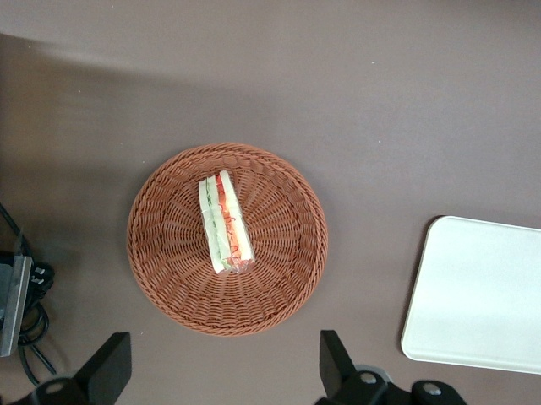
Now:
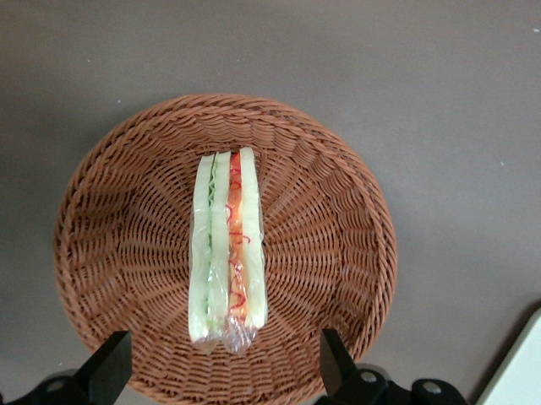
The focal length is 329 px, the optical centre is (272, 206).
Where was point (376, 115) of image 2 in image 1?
[295, 132]
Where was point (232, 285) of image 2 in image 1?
[230, 243]
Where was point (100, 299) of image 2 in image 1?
[159, 280]
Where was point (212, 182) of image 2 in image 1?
[208, 194]
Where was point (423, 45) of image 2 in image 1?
[311, 86]
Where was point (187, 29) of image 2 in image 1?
[173, 112]
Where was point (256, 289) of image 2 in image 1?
[243, 241]
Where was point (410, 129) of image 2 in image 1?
[317, 135]
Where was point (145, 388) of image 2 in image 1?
[199, 326]
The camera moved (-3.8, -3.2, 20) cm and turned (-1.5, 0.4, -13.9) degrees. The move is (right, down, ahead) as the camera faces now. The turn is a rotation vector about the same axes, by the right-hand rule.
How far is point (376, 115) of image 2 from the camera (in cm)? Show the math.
Match in image 1: (295, 132)
Lens distortion: small
Corrected for the turn = (295, 132) rotated by (1.5, -0.4, 13.9) degrees = (311, 131)
Parallax in x = 311 - 376 = -65 px
Pixels from centre = 311 - 272 = 39 px
Depth = (focal length * move right - pixels from centre * move ahead) / parallax = (329 * (-3.8) - 39 * 20) / (-65) = (-1250.2 - 780) / (-65) = -2030.2 / (-65) = 31.2 cm
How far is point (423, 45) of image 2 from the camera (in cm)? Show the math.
Match in image 1: (311, 86)
Lens distortion: small
Corrected for the turn = (311, 86) rotated by (1.5, -0.4, 13.9) degrees = (338, 89)
Parallax in x = 338 - 423 = -85 px
Pixels from centre = 338 - 272 = 66 px
Depth = (focal length * move right - pixels from centre * move ahead) / parallax = (329 * (-3.8) - 66 * 20) / (-85) = (-1250.2 - 1320) / (-85) = -2570.2 / (-85) = 30.2 cm
